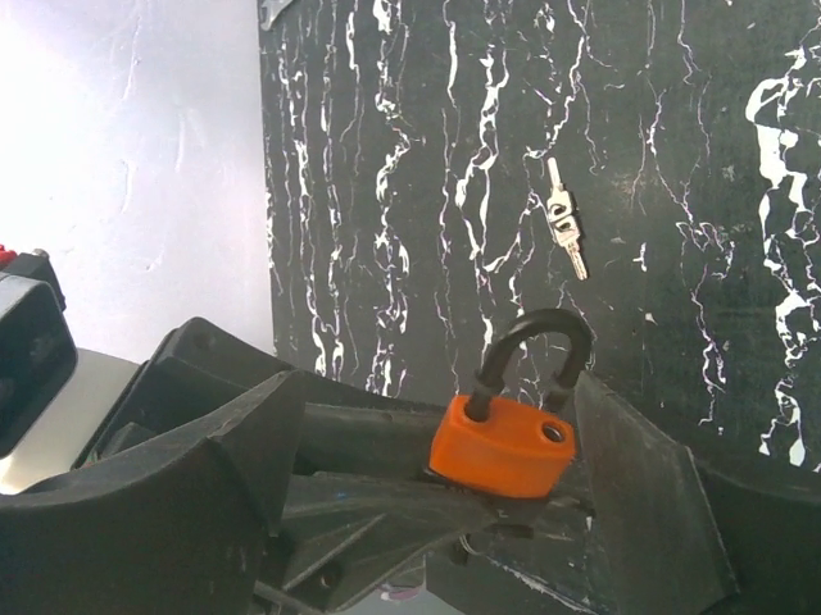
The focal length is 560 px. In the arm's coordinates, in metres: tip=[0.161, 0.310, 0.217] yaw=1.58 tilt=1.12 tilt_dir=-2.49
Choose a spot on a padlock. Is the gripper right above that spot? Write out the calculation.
Padlock: pixel (503, 443)
Where the gripper would land: (492, 375)
Gap right in the image ≈ -0.002 m
Gap up in the image ≈ -0.022 m
Image right, in the arm's axes = (cos(yaw), sin(yaw)) = (cos(1.58), sin(1.58)) = (-0.009, 1.000)
Image up, in the arm's axes = (-sin(yaw), cos(yaw)) = (-1.000, -0.009)
Move = gap right · image right + gap up · image up = -0.002 · (-0.009, 1.000) + (-0.022) · (-1.000, -0.009) = (0.022, -0.002) m
Target = tip + move = (0.161, 0.310) + (0.022, -0.002) = (0.183, 0.308) m
Distance to move = √(0.022² + (-0.002)²) = 0.022 m
Lined up (within 0.02 m)? 0.022 ≥ 0.02, so no
